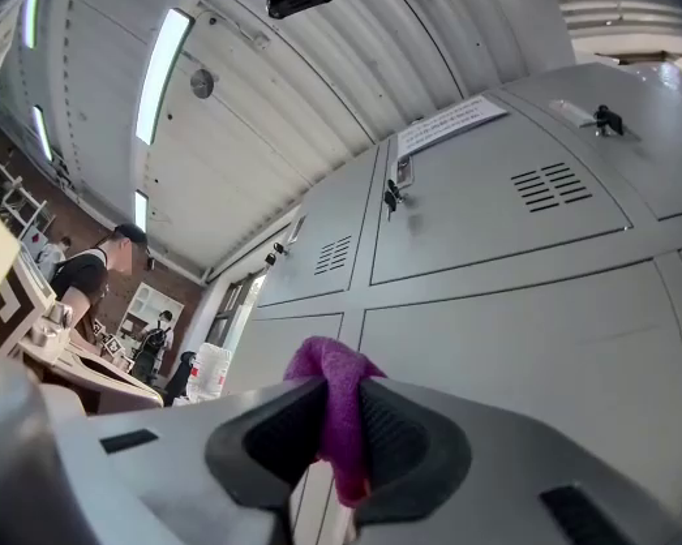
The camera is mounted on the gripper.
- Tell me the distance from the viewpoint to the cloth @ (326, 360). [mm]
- Roughly 105 millimeters.
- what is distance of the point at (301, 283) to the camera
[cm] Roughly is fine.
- I'd estimate 33 centimeters.
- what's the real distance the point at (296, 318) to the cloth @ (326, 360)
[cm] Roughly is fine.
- Estimated: 19 centimeters.
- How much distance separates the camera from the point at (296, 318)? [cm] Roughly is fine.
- Depth: 28 centimeters.
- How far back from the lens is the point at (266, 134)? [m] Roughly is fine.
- Maybe 1.42 meters.
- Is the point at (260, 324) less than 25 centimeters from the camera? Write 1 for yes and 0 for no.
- 0
